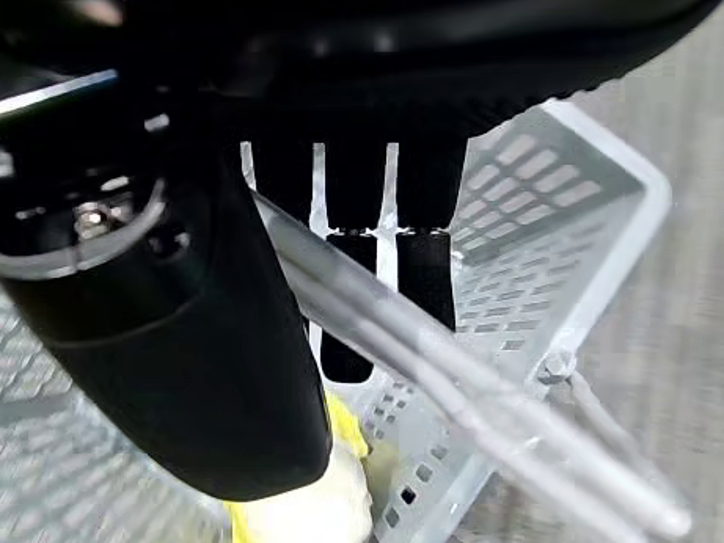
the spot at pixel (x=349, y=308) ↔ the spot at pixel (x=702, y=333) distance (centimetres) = 65.9
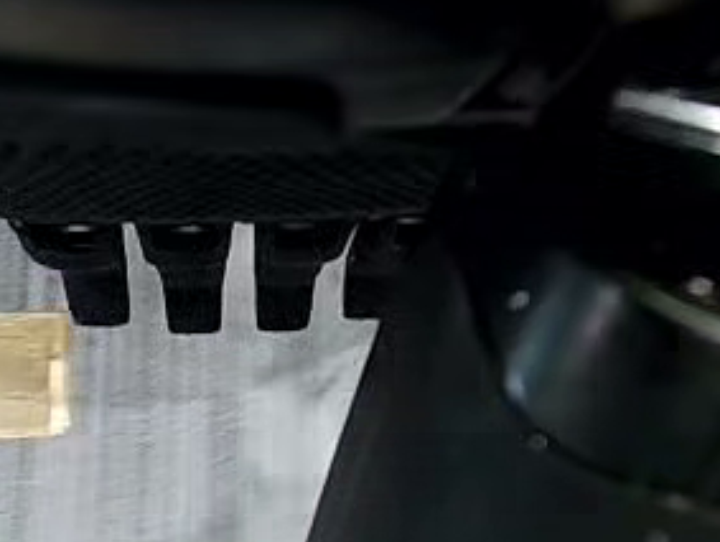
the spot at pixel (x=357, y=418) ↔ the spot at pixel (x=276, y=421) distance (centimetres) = 59.5
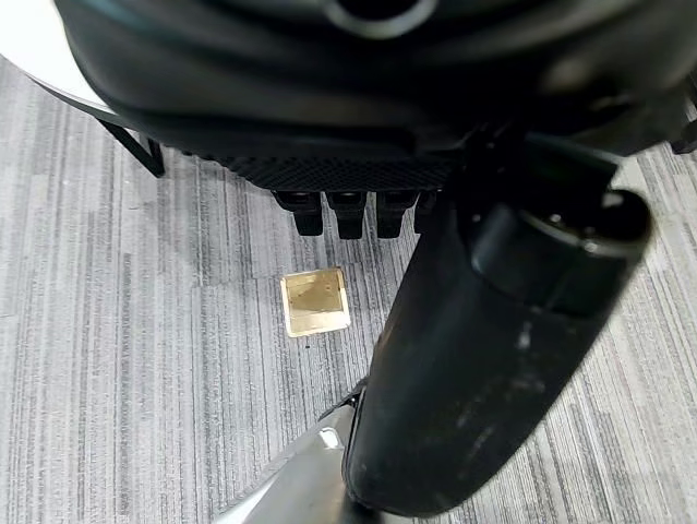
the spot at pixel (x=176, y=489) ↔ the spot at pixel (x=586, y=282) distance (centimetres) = 69.7
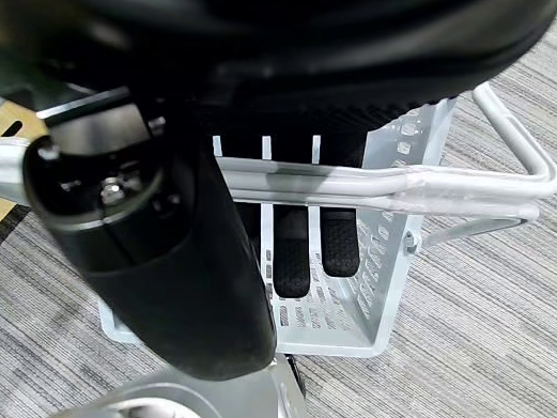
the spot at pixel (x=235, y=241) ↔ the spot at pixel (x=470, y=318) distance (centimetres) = 68.7
